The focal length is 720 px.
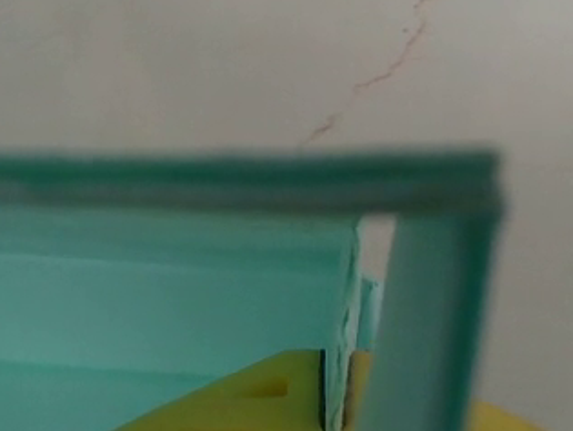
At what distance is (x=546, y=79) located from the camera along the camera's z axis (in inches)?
8.30

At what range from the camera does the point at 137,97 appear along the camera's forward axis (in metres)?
0.213

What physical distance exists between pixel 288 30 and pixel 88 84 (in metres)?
0.063

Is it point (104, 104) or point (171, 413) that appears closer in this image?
point (171, 413)

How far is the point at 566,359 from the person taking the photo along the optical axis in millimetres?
188

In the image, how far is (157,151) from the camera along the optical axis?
208 millimetres

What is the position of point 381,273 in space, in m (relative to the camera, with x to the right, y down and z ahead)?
(0.026, 0.016, 0.199)

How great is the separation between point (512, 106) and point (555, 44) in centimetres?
2.7

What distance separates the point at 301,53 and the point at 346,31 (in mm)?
16

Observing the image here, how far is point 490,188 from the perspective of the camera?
201mm

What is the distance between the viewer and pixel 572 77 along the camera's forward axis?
8.30 inches

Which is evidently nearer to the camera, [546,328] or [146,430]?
[146,430]

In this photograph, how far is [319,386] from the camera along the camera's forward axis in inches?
3.32

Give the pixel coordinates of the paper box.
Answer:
(53, 304)

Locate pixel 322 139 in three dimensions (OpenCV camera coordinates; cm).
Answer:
(1.1, -2.3, 20.8)

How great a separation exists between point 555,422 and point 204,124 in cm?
12.4

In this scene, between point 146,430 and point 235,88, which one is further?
point 235,88

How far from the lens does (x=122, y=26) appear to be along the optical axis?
0.220 meters
